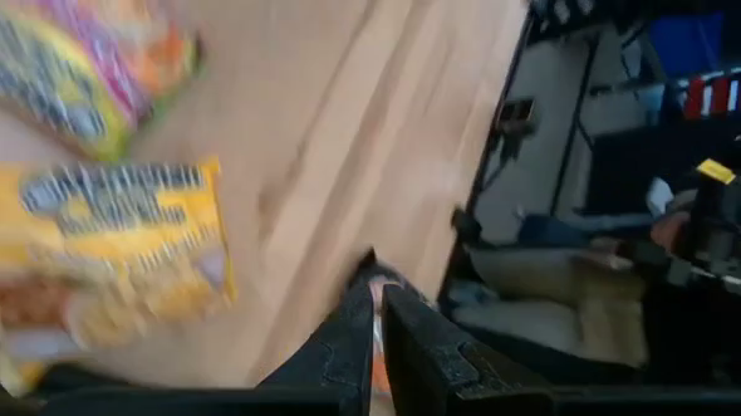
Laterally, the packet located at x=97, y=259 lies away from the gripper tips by 5.9 in left.
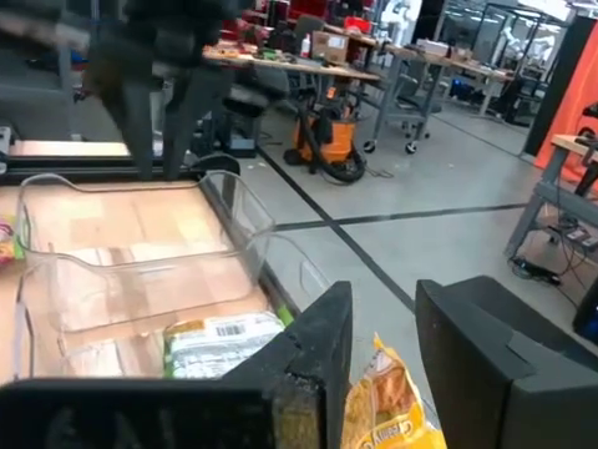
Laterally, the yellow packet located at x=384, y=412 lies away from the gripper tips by 0.8 in right.
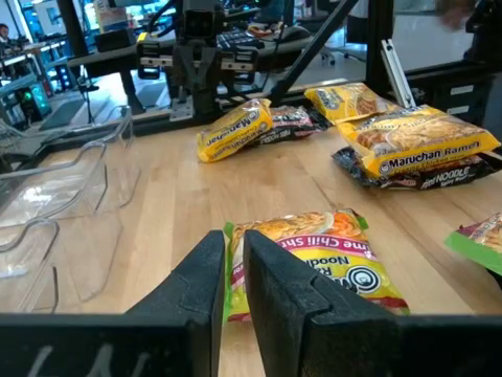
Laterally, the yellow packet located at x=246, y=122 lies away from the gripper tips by 2.2 in right.
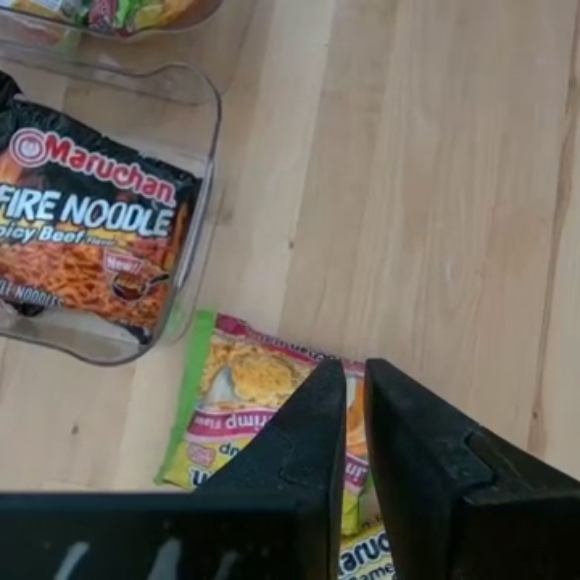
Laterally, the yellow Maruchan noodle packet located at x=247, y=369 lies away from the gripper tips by 1.9 in left.
